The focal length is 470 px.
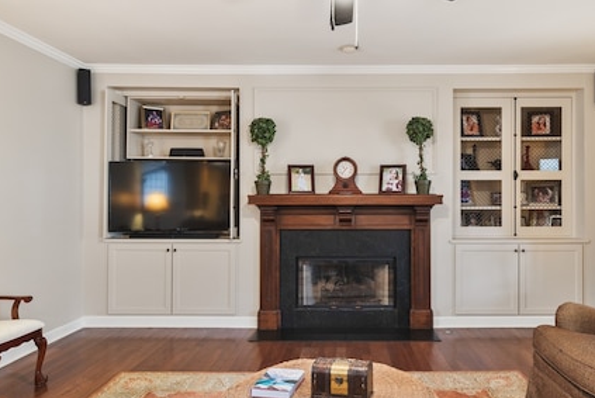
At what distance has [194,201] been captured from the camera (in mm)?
4876

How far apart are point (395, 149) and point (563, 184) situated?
1783mm

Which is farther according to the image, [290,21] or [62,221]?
[62,221]

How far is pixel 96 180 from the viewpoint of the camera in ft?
16.4

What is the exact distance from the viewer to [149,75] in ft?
16.2

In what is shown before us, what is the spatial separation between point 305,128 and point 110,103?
2.00m

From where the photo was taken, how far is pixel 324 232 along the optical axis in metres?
4.62

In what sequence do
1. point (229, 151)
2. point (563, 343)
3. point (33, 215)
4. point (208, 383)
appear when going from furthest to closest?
point (229, 151), point (33, 215), point (208, 383), point (563, 343)

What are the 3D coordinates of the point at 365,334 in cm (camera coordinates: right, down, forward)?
(65, 129, 437)

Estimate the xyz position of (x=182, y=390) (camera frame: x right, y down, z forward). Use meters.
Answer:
(-0.76, 1.29, 3.23)

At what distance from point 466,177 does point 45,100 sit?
4.00 meters

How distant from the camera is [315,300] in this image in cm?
470

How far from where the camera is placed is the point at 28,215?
4229mm

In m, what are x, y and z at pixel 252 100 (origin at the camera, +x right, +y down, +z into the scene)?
(-0.43, -0.99, 4.81)

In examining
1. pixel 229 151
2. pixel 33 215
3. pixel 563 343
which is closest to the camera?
pixel 563 343

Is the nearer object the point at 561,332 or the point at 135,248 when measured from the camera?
the point at 561,332

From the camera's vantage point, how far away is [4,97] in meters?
3.96

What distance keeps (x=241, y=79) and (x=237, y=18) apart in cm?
128

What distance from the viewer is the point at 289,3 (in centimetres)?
325

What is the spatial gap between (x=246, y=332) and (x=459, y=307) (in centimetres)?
212

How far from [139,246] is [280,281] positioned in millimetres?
1466

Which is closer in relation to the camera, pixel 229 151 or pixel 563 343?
pixel 563 343

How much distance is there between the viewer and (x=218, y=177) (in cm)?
486
